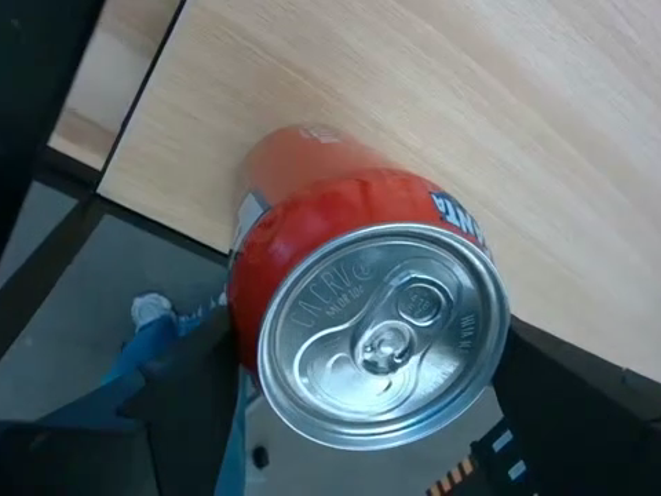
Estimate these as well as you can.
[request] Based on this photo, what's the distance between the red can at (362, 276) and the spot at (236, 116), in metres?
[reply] 0.122
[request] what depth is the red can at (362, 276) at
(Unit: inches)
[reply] 3.4
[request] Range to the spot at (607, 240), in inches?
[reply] 9.5
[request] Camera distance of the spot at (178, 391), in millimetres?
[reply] 67
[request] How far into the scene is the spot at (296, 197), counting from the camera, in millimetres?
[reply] 93
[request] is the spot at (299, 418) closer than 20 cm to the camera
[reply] Yes.
